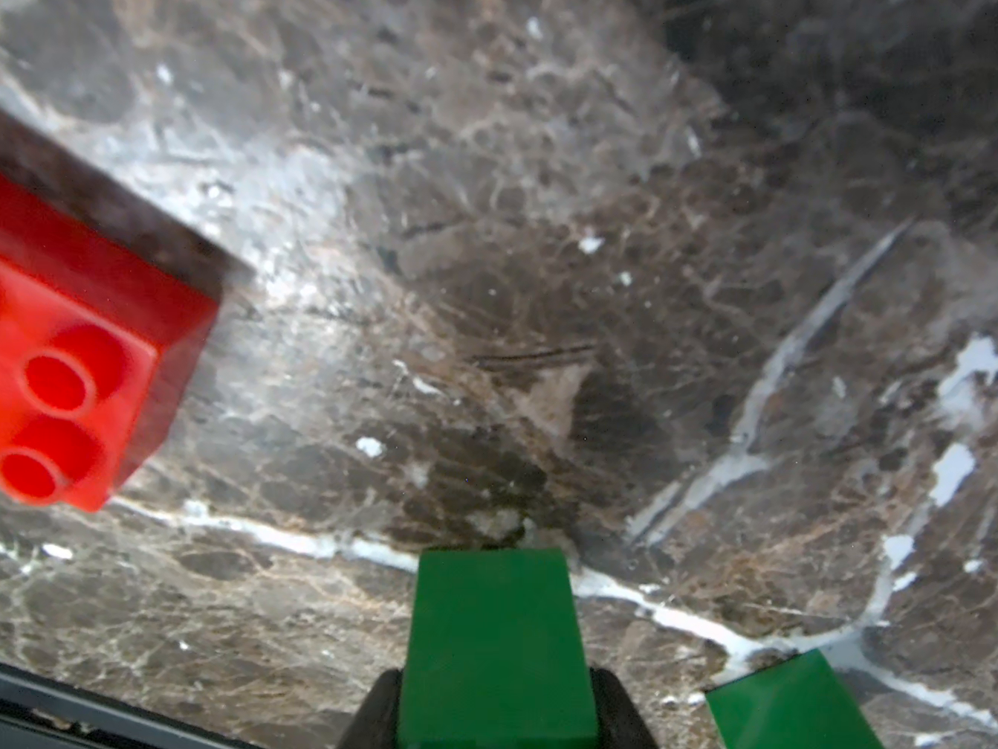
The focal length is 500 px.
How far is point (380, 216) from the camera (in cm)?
7.7
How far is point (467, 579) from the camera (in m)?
0.10
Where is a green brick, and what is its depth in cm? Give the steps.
Position in the image: (496, 738)
Edges: (401, 694), (592, 694)
Apparent span = 592 − 401 = 191 px
True span ≈ 3.1 cm
Distance from the camera = focal length × true span ÷ apparent span = 500 × 3.1 ÷ 191 = 8.1 cm
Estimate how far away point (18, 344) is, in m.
0.07
